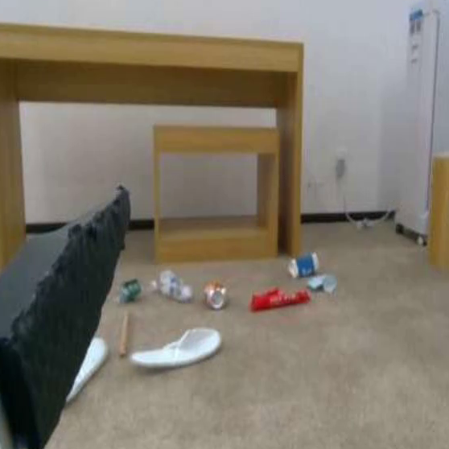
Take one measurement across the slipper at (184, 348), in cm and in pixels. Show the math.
Physical size: about 22.2 cm
Endpoints: (144, 366), (219, 334)
Apparent size = sqrt((219 - 144)^2 + (366 - 334)^2) = 82 px
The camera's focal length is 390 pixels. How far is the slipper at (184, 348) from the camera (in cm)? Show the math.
Distance from the camera = focal length * physical size / apparent size = 390 * 22.2 / 82 = 105.6 cm
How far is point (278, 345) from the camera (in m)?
1.145
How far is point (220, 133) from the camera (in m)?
1.757
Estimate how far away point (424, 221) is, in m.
2.100
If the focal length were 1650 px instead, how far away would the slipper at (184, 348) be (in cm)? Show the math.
Distance from the camera = focal length * physical size / apparent size = 1650 * 22.2 / 82 = 446.7 cm
